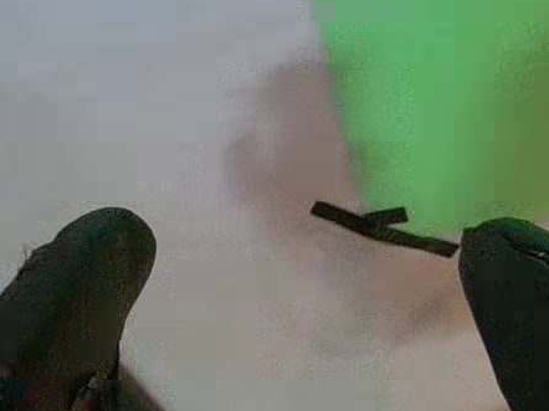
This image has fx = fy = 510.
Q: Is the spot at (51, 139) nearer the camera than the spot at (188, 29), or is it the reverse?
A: the spot at (188, 29)
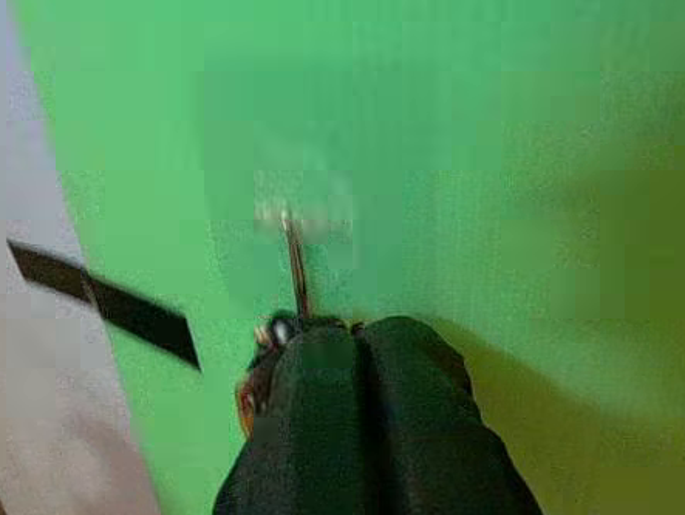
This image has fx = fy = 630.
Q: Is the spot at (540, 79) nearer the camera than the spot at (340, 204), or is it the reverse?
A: the spot at (540, 79)
